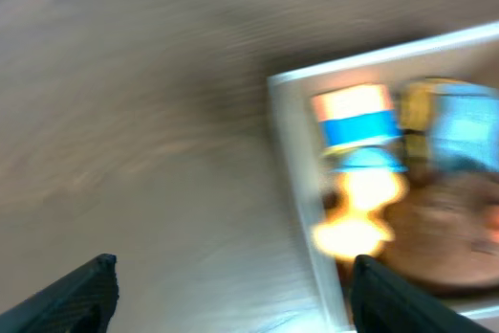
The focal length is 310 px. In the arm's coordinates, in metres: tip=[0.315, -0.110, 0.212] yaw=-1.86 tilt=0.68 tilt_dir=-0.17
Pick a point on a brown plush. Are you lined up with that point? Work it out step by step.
Brown plush: at (442, 252)
Spot straight below the gripper: (248, 242)
Gap right in the picture ~ 0.134 m
Gap up in the picture ~ -0.003 m
Picture right, in the arm's axes = (cos(yaw), sin(yaw)) = (cos(-1.86), sin(-1.86)) = (-0.285, -0.958)
Picture up, in the arm's axes = (-sin(yaw), cos(yaw)) = (0.958, -0.285)
Move = gap right * picture right + gap up * picture up = 0.134 * (-0.285, -0.958) + (-0.003) * (0.958, -0.285) = (-0.041, -0.128) m
Goal = tip + move = (0.315, -0.110) + (-0.041, -0.128) = (0.274, -0.238) m
Distance to move = sqrt((-0.041)**2 + (-0.128)**2) = 0.134 m
Lined up (within 0.02 m)? 0.134 >= 0.02, so no
